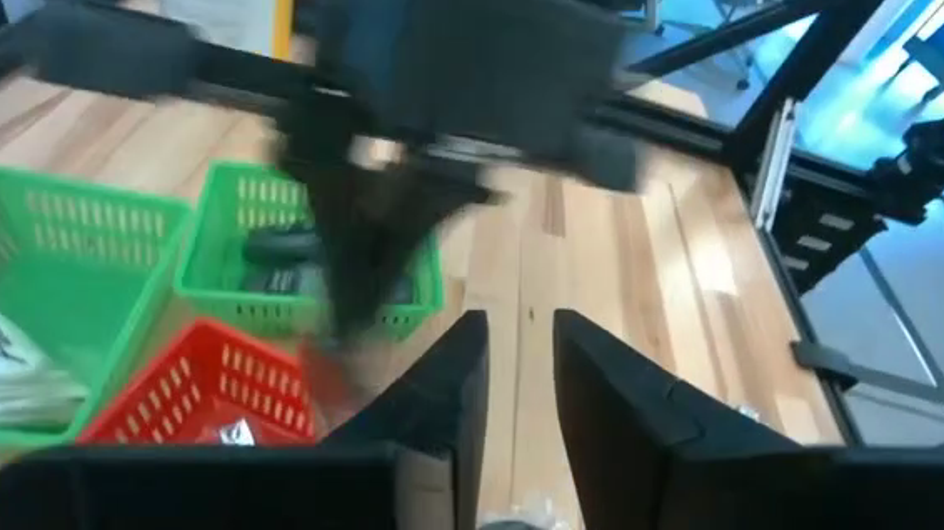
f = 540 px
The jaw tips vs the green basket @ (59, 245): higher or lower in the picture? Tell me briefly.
In the picture, the jaw tips appear lower than the green basket @ (59, 245).
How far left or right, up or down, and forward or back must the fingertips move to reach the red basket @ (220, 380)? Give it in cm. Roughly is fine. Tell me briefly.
15cm to the left, 12cm down and 16cm forward, gripper frame.
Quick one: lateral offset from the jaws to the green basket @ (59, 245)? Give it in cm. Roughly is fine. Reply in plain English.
28cm to the left to line up with the green basket @ (59, 245).
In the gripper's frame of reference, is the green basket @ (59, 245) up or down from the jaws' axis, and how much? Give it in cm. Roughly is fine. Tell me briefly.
It's 7cm down in the gripper's frame.
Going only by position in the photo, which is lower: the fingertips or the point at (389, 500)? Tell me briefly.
In the photo, the point at (389, 500) appears lower than the fingertips.
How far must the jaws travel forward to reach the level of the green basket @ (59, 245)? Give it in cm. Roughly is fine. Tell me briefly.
Estimated 22cm.
